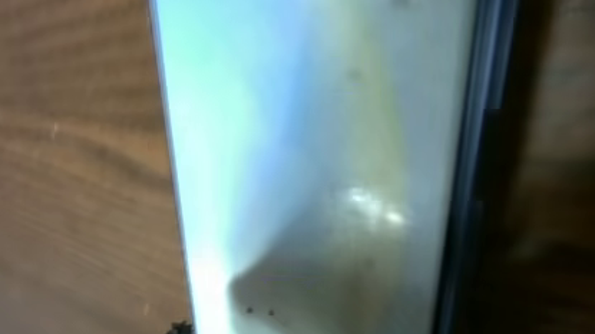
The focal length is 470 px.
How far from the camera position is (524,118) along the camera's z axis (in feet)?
0.23

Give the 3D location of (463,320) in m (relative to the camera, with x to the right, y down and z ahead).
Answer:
(0.032, 0.029, 0.086)

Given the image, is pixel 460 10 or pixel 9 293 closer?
pixel 460 10

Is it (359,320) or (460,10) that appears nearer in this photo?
(460,10)

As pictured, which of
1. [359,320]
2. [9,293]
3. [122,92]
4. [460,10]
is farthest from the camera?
[9,293]

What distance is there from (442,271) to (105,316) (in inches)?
5.69

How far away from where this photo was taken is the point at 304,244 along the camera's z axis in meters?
0.09

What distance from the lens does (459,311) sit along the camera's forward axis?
0.278 feet

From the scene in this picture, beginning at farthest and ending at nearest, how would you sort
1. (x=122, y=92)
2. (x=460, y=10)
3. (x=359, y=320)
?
(x=122, y=92), (x=359, y=320), (x=460, y=10)

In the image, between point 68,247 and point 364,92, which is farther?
point 68,247

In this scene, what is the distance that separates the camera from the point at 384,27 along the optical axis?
6.5cm

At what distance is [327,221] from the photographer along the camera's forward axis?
8.1 centimetres

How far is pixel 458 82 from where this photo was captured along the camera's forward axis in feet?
0.21

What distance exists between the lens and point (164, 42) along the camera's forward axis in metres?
0.09

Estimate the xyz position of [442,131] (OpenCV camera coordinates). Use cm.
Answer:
(2.1, -0.5, 6.6)

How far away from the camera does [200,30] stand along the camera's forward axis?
0.09 meters

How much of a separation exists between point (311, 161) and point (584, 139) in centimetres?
4.2

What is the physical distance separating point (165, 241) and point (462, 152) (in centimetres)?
9.5

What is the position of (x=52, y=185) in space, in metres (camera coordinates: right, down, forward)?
(-0.084, 0.007, 0.165)

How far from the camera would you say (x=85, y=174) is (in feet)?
0.49

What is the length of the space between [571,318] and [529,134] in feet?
0.11

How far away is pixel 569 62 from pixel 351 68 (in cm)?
3.1

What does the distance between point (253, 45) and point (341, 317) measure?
0.167 ft
